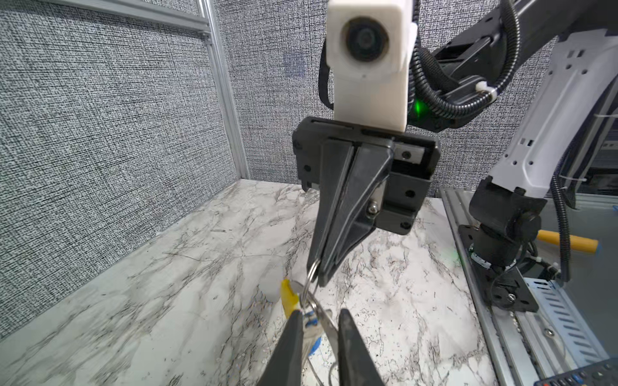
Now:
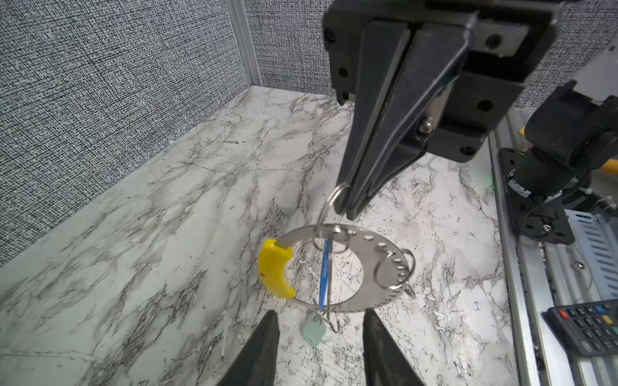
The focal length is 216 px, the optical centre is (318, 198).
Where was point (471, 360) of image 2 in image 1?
out of view
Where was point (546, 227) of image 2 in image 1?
[510, 296]
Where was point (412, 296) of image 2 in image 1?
[403, 384]
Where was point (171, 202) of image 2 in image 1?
[150, 297]
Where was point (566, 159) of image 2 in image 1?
[505, 234]
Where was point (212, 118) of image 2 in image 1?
[201, 209]
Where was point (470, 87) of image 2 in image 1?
moved
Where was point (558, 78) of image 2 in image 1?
[489, 168]
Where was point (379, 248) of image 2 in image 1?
moved
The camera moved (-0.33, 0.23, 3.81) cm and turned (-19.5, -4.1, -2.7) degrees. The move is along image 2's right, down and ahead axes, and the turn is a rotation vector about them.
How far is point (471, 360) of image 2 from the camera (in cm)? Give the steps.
Match in image 1: out of view, so can't triangulate
Depth ≈ 22.8 cm
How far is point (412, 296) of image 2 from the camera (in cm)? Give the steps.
Match in image 1: (403, 384)
Lens distortion: small, but non-square pixels can throw off triangulation
Depth ≈ 26.8 cm
